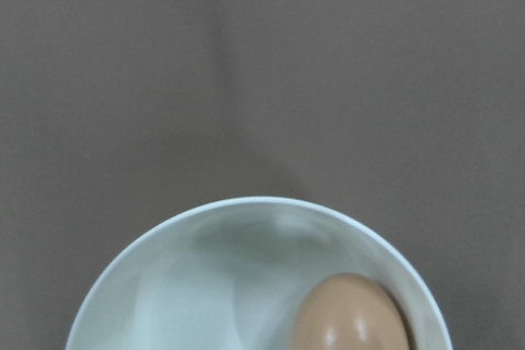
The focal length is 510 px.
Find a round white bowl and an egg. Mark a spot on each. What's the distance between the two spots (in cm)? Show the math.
Round white bowl: at (201, 297), depth ~ 19.3 cm
Egg: at (348, 337), depth ~ 16.1 cm
Offset across the image ~ 5.1 cm
Depth offset = 19.3 - 16.1 = 3.2 cm
Distance = sqrt(offset across the image**2 + depth offset**2) = sqrt(5.1**2 + 3.2**2) = 6.0 cm
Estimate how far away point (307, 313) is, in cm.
17.1
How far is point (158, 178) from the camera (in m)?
0.199
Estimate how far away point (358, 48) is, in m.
0.200
